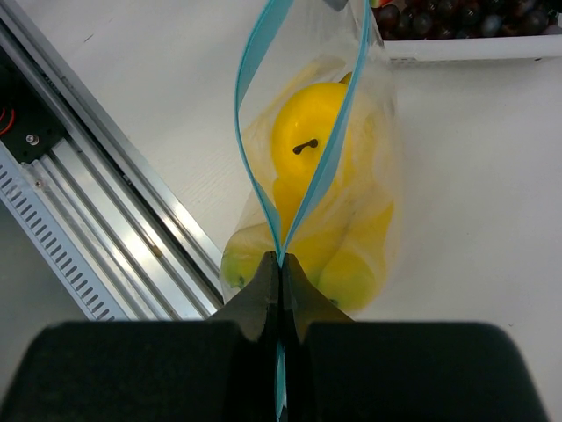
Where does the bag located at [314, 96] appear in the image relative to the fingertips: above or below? above
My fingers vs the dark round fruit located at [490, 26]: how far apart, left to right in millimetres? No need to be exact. right: 195 millimetres
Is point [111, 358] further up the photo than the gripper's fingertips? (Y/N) N
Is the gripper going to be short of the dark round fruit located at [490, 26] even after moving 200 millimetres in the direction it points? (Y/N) Y
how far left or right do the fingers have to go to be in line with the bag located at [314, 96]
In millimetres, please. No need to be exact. right: 21 millimetres
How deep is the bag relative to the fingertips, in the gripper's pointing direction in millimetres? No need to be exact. approx. 116 millimetres
